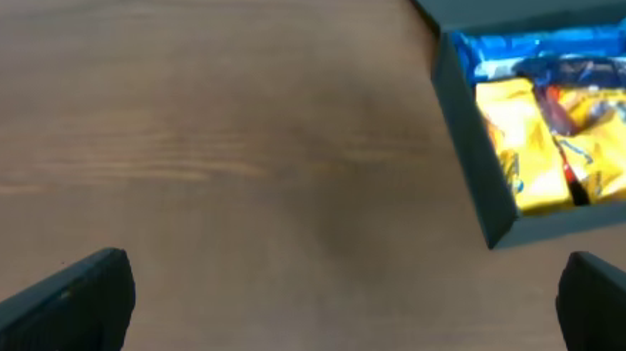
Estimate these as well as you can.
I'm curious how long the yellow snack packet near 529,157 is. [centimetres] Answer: Estimated 10.7 cm.
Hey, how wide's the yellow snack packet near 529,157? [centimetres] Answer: Probably around 4.3 cm.
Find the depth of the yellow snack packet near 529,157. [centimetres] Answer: The yellow snack packet near 529,157 sits about 35.7 cm away.
